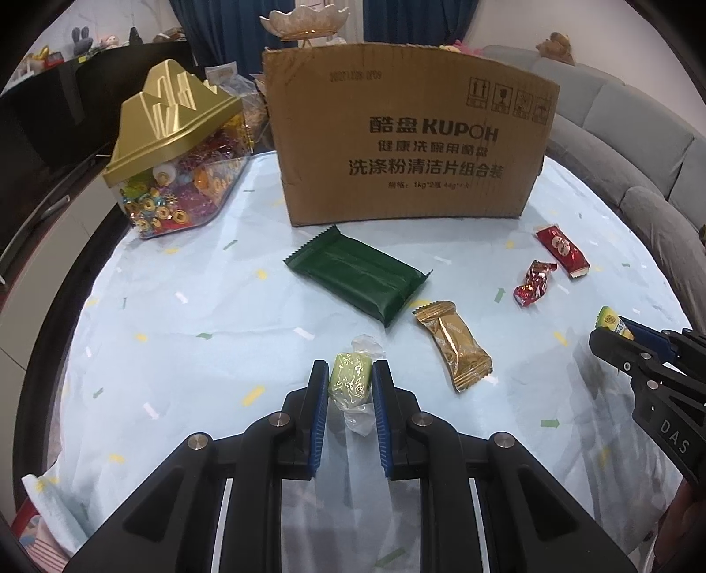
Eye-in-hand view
1. I need to know: is the spot at pixel [531, 181] over 42 cm from the camera? Answer yes or no.
no
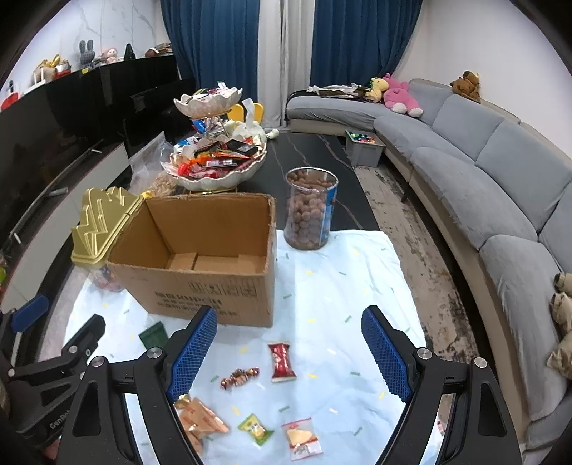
2. I need to know: is the spot at pixel [148, 331] over 72 cm from the camera? Answer yes or no.
no
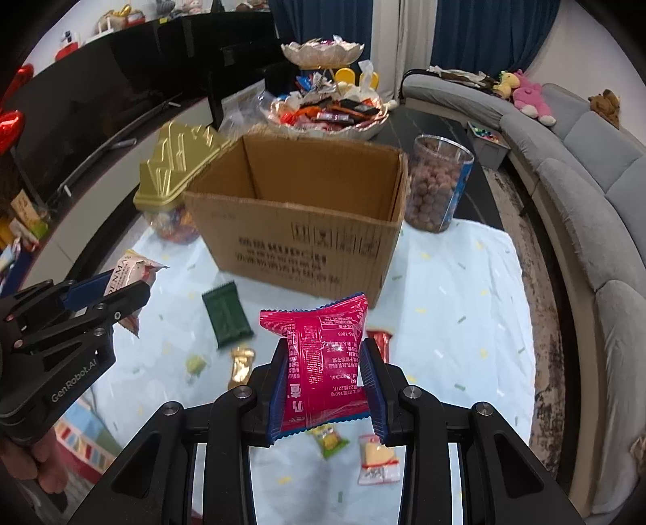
3. I need to know: is the spot at pixel [527, 218] over 43 cm from the camera? Answer yes or no.
yes
